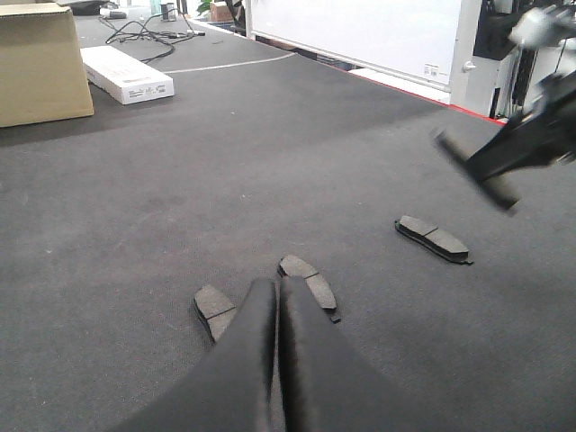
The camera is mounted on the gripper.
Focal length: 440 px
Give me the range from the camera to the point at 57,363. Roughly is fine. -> 423 mm.
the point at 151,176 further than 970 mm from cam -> No.
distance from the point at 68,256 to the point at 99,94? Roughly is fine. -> 757 mm.
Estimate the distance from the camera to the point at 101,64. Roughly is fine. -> 1311 mm.
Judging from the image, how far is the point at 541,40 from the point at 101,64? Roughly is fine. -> 1230 mm.
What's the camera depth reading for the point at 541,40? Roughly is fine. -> 351 mm.
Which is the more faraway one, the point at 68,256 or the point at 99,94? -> The point at 99,94.
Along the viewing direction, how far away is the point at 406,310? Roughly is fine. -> 477 mm.
